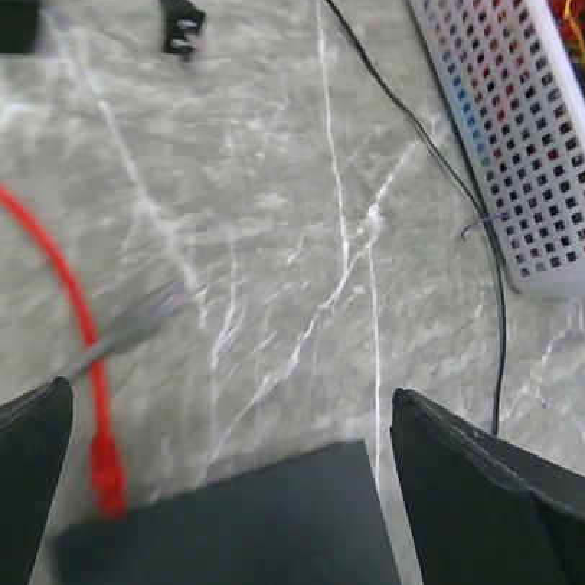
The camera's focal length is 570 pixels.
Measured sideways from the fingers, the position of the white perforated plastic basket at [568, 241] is 20.6 cm to the right.
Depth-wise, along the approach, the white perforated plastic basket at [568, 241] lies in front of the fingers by 19.4 cm.
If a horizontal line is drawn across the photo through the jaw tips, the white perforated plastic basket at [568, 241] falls above it.
